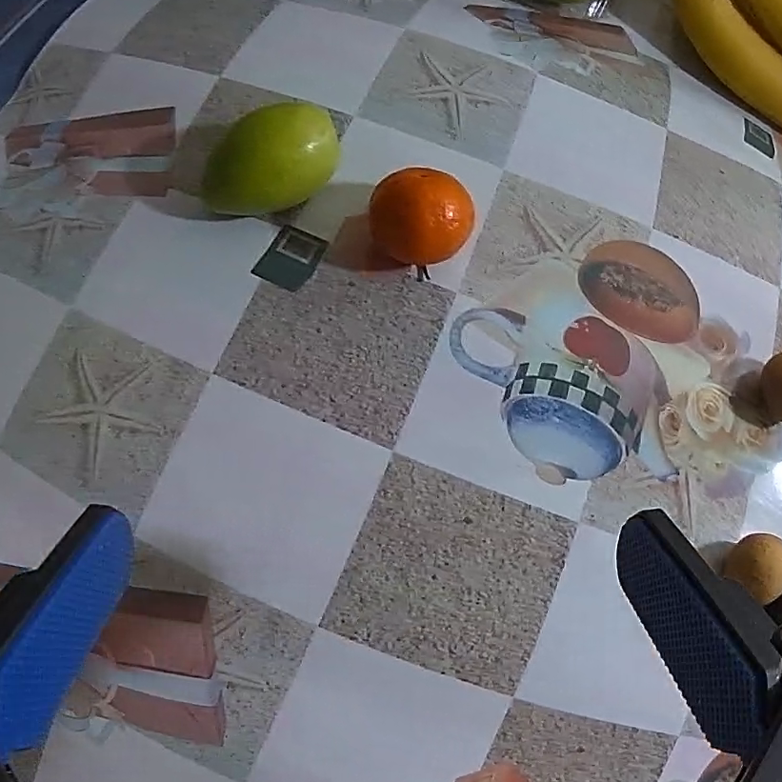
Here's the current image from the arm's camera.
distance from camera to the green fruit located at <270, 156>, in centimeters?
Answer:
19.2 cm
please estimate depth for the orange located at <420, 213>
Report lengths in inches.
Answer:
7.4 in
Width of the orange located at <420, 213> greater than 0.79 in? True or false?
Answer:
true
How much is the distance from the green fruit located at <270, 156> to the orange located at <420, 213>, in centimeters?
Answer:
5.5 cm
